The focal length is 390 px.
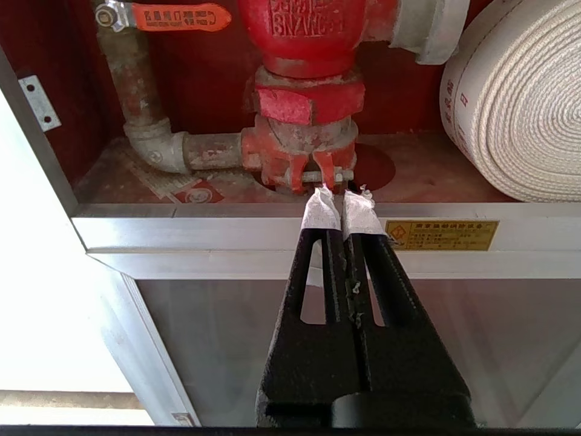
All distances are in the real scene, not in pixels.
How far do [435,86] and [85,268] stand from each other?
385 millimetres

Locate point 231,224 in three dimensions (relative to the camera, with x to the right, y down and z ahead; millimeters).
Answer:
(-48, 5, 325)

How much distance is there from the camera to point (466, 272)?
339 millimetres

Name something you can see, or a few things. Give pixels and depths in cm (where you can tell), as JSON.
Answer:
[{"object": "white rolled hose", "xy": [575, 102], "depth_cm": 28.2}, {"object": "small brass plate", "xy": [441, 235], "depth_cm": 31.5}, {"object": "orange lever", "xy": [179, 17]}, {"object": "red valve", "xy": [304, 72], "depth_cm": 29.1}]

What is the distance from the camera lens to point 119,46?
31.1 centimetres

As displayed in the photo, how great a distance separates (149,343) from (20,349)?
645 millimetres

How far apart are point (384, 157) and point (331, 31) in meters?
0.164

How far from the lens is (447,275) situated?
0.342 metres

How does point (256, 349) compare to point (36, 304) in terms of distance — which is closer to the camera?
point (256, 349)

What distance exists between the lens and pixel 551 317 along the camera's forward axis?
1.248ft

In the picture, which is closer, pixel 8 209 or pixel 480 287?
pixel 480 287

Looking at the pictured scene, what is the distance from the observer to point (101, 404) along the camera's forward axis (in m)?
1.004

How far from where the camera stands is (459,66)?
310 mm

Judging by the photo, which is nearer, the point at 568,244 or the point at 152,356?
the point at 568,244

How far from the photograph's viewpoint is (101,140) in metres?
0.432

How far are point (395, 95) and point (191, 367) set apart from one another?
39.5 cm

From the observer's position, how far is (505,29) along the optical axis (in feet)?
0.878

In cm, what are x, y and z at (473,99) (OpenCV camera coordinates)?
(13.9, -9.0, 28.9)
